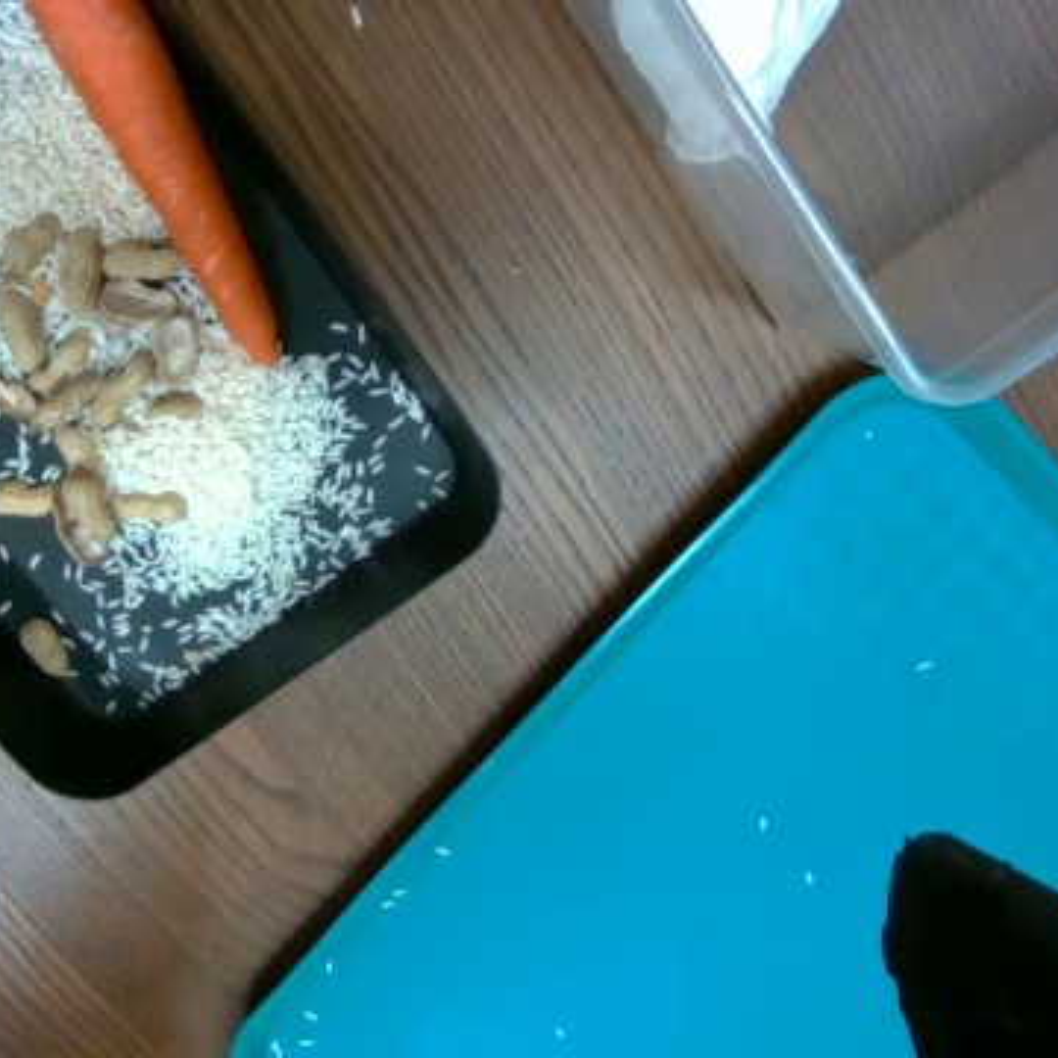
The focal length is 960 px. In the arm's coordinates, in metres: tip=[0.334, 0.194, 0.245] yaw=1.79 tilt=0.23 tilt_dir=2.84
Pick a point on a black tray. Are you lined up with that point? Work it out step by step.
Black tray: at (412, 536)
Going straight down, the gripper lands at: (354, 442)
Offset right in the picture: about 0.020 m
Offset up in the picture: about -0.034 m
Picture right, in the arm's axes = (cos(yaw), sin(yaw)) = (cos(1.79), sin(1.79)) = (-0.217, 0.976)
Picture up, in the arm's axes = (-sin(yaw), cos(yaw)) = (-0.976, -0.217)
Move = offset right * picture right + offset up * picture up = 0.020 * (-0.217, 0.976) + (-0.034) * (-0.976, -0.217) = (0.029, 0.027) m
New position = tip + move = (0.334, 0.194) + (0.029, 0.027) = (0.363, 0.221) m
Length of the move = sqrt(0.029^2 + 0.027^2) = 0.040 m
Lined up (within 0.02 m)? 0.040 >= 0.02, so no
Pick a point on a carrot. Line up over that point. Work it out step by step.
Carrot: at (157, 148)
Going straight down, the gripper lands at: (354, 442)
Offset right in the picture: about -0.059 m
Offset up in the picture: about 0.094 m
Picture right, in the arm's axes = (cos(yaw), sin(yaw)) = (cos(1.79), sin(1.79)) = (-0.217, 0.976)
Picture up, in the arm's axes = (-sin(yaw), cos(yaw)) = (-0.976, -0.217)
Move = offset right * picture right + offset up * picture up = -0.059 * (-0.217, 0.976) + 0.094 * (-0.976, -0.217) = (-0.079, -0.078) m
New position = tip + move = (0.334, 0.194) + (-0.079, -0.078) = (0.255, 0.116) m
Length of the move = sqrt((-0.079)^2 + (-0.078)^2) = 0.111 m
Lined up already (within 0.02 m)? 0.111 >= 0.02, so no
